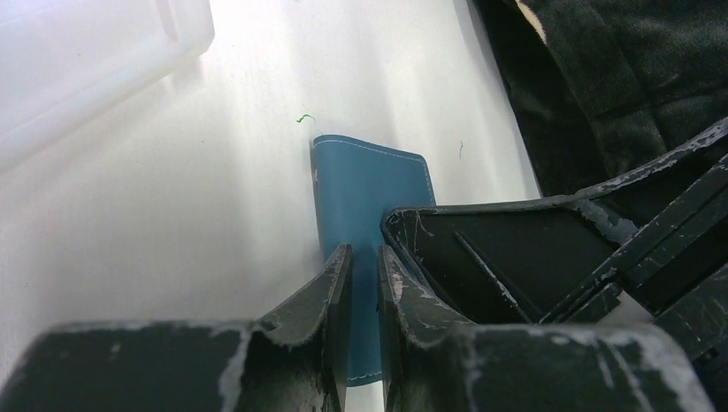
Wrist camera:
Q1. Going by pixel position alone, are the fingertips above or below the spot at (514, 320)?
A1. above

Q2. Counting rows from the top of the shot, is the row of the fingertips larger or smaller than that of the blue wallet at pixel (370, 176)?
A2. larger

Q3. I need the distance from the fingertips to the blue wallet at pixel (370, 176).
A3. 4.5 centimetres

